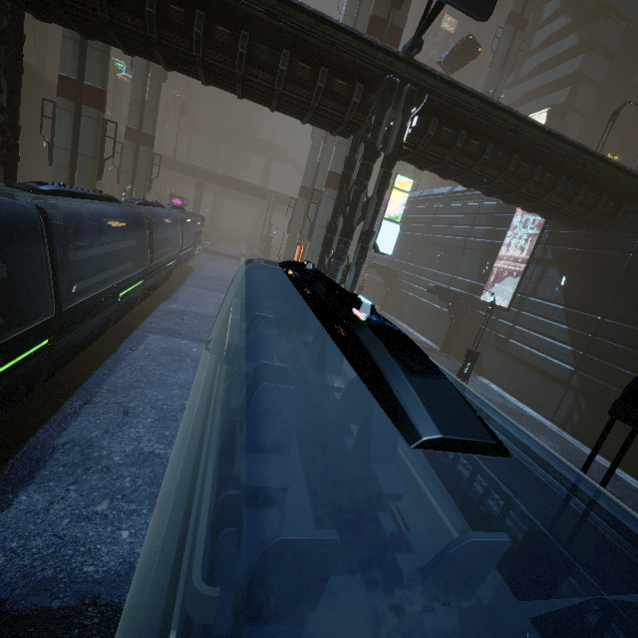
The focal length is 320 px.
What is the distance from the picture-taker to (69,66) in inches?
669

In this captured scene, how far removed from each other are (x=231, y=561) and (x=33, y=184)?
1028cm

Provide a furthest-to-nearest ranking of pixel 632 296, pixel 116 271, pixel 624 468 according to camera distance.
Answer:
pixel 632 296
pixel 624 468
pixel 116 271

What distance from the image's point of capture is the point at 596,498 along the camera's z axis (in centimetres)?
432

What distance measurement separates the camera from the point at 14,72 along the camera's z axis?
449 inches

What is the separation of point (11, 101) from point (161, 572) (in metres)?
16.5

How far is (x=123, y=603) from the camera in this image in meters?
5.56

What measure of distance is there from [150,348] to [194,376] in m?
3.05

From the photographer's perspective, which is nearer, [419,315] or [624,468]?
[624,468]

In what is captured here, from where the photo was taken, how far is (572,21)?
113ft

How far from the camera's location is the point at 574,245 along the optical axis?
57.8 ft

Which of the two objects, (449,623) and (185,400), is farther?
(185,400)

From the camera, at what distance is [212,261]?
143ft

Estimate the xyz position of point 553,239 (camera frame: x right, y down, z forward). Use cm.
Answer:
(1386, -468, 1883)

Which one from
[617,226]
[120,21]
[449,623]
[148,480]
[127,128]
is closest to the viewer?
[449,623]

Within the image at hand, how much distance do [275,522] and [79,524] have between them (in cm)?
642

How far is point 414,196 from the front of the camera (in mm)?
36688

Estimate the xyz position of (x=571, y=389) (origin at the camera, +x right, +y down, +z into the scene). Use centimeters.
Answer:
(1302, 362, 1644)

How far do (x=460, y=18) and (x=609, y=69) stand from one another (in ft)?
114

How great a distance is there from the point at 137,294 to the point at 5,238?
837 cm

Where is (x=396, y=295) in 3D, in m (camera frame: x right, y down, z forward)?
(8.60, -2.61, 35.50)

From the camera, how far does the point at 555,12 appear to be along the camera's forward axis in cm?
3725

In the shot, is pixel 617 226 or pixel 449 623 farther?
pixel 617 226
